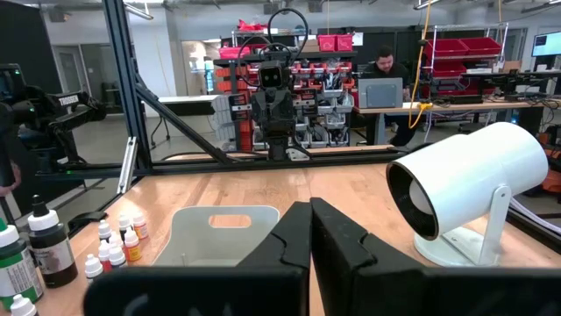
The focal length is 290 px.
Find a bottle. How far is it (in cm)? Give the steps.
Pixel: (49, 241)
Endpoints: (34, 196), (63, 284)
Span in the image = sqrt((63 - 34)^2 + (284 - 196)^2) = 93 px
True span ≈ 11.7 cm
Depth = focal length * true span / span in the image = 290 * 11.7 / 93 = 36.5 cm
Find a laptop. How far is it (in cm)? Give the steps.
Pixel: (380, 91)
Endpoints: (358, 93), (401, 92)
Span in the image = sqrt((401 - 358)^2 + (93 - 92)^2) = 43 px
True span ≈ 33.4 cm
Depth = focal length * true span / span in the image = 290 * 33.4 / 43 = 225.3 cm
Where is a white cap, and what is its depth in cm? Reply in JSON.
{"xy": [94, 268], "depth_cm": 34.3}
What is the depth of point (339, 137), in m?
2.32
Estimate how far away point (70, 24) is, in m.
4.08
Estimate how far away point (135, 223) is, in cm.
45.1
